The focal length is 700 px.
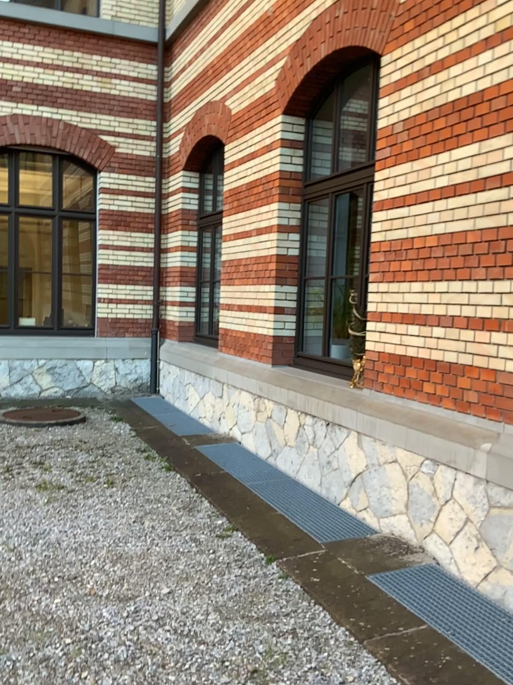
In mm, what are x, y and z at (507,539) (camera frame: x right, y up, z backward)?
(1304, -1021, -3625)

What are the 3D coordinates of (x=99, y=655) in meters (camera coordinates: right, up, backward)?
(-0.69, -1.37, -3.04)

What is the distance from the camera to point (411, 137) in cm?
458

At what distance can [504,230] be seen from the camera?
3.76 metres

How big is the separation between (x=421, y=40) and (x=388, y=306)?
1717 millimetres

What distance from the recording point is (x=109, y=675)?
114 inches

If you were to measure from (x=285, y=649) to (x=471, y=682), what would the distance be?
81 centimetres

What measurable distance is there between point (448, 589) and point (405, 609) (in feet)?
1.14

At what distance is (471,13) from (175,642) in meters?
3.71

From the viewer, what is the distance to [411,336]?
15.1 feet

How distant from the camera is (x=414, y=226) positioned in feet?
15.0

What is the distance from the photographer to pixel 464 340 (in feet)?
13.4

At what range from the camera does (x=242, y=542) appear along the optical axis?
4444 millimetres

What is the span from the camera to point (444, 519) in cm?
410

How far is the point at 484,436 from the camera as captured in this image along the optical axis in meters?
3.86

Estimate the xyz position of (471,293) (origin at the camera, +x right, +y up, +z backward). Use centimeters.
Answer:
(123, 28, -402)
